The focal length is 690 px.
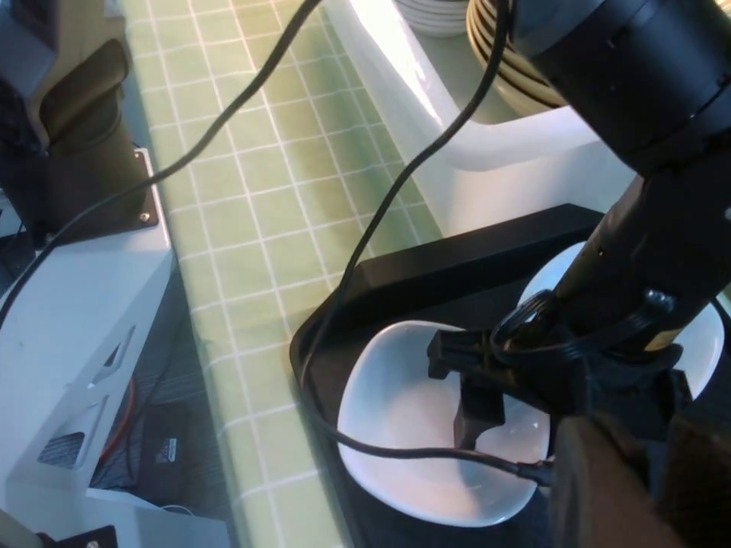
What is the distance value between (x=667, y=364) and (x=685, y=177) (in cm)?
12.3

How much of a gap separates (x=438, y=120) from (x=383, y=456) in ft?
0.68

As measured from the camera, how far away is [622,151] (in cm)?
26.3

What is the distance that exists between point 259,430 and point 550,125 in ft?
0.86

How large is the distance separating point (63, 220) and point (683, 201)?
0.42 m

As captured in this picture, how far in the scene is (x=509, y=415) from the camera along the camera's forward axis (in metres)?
0.43

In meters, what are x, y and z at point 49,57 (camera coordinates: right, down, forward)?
(-0.186, -0.127, 0.415)

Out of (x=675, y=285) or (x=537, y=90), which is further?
(x=537, y=90)

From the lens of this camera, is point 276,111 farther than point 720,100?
Yes

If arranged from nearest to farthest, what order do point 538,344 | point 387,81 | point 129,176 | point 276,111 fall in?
point 538,344, point 387,81, point 129,176, point 276,111

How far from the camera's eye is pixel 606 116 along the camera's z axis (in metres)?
0.26

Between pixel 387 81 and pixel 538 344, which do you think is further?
pixel 387 81

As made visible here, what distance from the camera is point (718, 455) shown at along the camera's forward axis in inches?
3.66

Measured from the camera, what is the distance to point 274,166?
1.912ft

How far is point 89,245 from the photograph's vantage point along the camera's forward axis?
543mm

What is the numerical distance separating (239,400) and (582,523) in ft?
1.31

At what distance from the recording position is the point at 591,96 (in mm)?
252

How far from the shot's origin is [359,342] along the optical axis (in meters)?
0.49

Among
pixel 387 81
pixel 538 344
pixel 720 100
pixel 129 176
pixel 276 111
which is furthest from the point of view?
pixel 276 111

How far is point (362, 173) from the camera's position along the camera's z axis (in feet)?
1.90

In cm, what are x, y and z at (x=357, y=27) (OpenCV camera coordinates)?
(-0.5, -17.1, 48.2)

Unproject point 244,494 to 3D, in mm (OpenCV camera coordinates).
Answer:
(-75, 136, 426)

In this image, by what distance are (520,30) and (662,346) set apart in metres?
0.17
